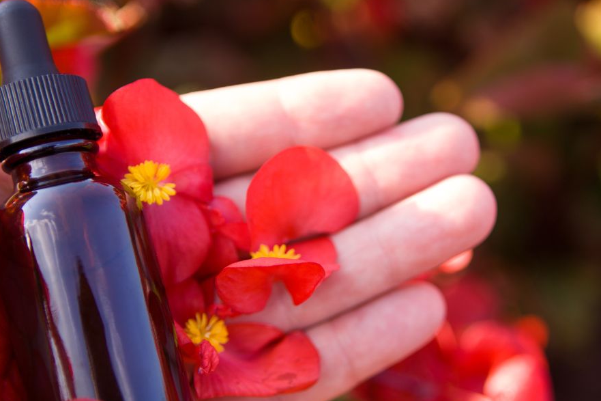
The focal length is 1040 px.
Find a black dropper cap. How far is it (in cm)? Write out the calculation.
Pixel: (31, 85)
Endpoints: (8, 1), (46, 135)
Size in pixels = √((46 - 8)² + (135 - 1)²) = 139 px
True size ≈ 2.9 cm
Depth = focal length × true size / size in pixels = 1040 × 2.9 / 139 = 21.7 cm
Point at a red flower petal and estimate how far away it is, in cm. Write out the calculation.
Pixel: (260, 363)
Endpoints: (196, 376), (318, 352)
Size in pixels = √((318 - 196)² + (376 - 352)²) = 124 px
True size ≈ 2.9 cm
Depth = focal length × true size / size in pixels = 1040 × 2.9 / 124 = 24.3 cm
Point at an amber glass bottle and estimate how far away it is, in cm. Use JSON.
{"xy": [76, 253], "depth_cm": 20.8}
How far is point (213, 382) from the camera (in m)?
0.233
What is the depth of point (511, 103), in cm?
35.2
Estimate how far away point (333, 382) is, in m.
0.264
